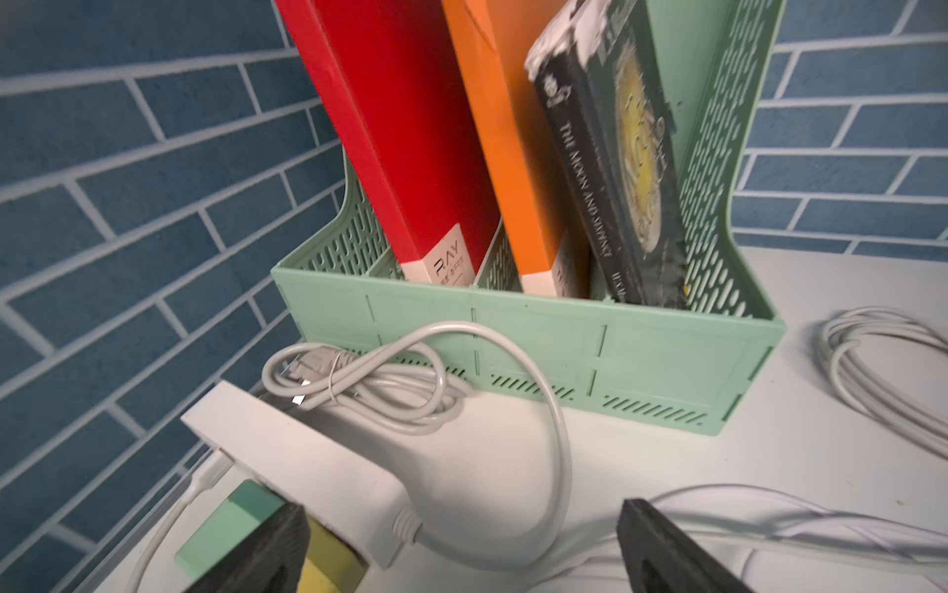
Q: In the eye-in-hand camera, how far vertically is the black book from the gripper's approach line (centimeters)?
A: 11.0 up
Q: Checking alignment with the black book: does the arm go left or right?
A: right
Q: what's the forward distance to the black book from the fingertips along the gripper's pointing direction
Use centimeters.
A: 9.6
